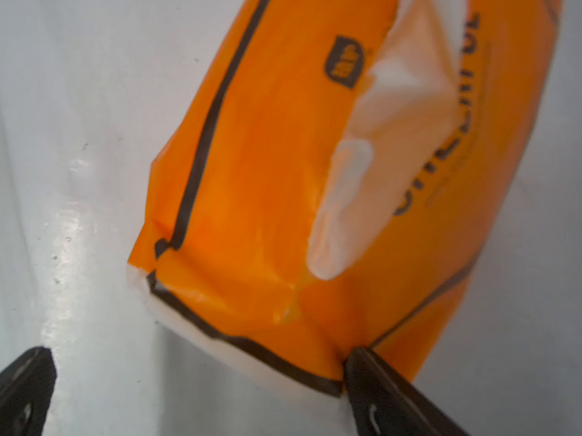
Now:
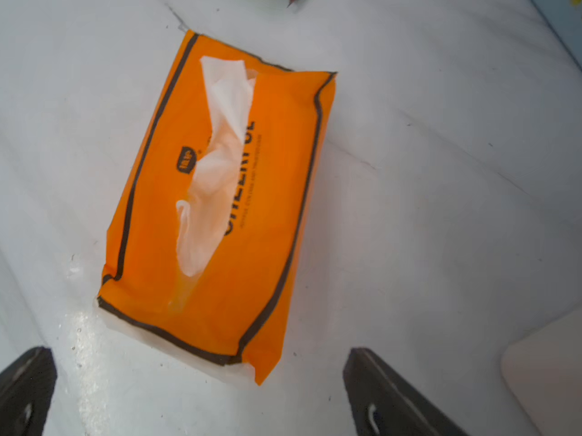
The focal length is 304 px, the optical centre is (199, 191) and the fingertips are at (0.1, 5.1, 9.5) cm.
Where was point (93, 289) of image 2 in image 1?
[102, 199]
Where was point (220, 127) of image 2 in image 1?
[411, 11]
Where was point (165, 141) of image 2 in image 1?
[297, 19]
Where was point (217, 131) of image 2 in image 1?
[404, 16]
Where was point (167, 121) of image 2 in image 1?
out of view
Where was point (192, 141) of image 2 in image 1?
[357, 29]
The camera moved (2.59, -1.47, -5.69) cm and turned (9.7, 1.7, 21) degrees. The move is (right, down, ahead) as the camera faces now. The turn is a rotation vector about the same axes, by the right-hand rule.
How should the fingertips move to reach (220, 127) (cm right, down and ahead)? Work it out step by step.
Same point in image 1: (411, 11)
Lens distortion: small
Corrected for the turn = (411, 11) rotated by (-9.7, -1.7, -21) degrees = (318, 23)
Parallax in y = 23 − 127 = -104 px
Pixels from centre = 23 − 191 = -168 px
Depth = (focal length × move down − pixels from centre × move ahead) ÷ parallax = (304 × (-1.47) − (-168) × (-5.69)) ÷ (-104) = (-446.88 − 955.92) ÷ (-104) = -1402.8 ÷ (-104) = 13.5 cm
Right of the camera ≈ 0.9 cm
Down from the camera ≈ -2.6 cm
From the fingertips = (right, down, depth) − fingertips = (0.9, -2.6, 13.5) − (0.1, 5.1, 9.5) = (0.8, -7.7, 4.0) cm
Would the fingertips close on that exact spot? no
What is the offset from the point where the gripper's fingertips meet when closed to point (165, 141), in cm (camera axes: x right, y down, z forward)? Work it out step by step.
Same point in image 1: (297, 19)
Lens distortion: small
Corrected for the turn = (297, 19) rotated by (-9.7, -1.7, -21) degrees = (227, 62)
Parallax in y = 62 − 141 = -79 px
Pixels from centre = 62 − 191 = -129 px
Depth = (focal length × move down − pixels from centre × move ahead) ÷ parallax = (304 × (-1.47) − (-129) × (-5.69)) ÷ (-79) = (-446.88 − 734.01) ÷ (-79) = -1180.89 ÷ (-79) = 14.9 cm
Right of the camera ≈ -1.7 cm
Down from the camera ≈ -2.3 cm
From the fingertips = (right, down, depth) − fingertips = (-1.7, -2.3, 14.9) − (0.1, 5.1, 9.5) = (-1.8, -7.4, 5.4) cm
Would the fingertips close on that exact spot? no
